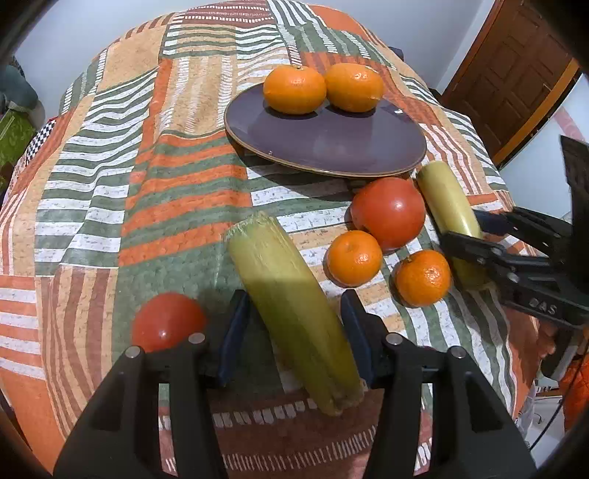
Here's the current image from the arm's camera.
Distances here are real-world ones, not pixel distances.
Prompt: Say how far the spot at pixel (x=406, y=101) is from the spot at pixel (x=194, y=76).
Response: That's roughly 11.4 inches.

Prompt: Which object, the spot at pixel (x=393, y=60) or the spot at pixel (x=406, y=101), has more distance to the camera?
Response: The spot at pixel (x=393, y=60) is further.

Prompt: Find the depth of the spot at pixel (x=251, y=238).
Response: The depth is 4.5 inches.

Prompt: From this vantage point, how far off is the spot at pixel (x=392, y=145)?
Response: That's 7.4 inches.

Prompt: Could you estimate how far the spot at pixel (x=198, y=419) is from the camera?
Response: It's about 1.6 inches away.

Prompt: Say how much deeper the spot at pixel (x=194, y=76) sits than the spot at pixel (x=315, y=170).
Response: Close to 3.3 inches.

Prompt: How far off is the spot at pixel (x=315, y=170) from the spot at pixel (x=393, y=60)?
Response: Close to 16.7 inches.

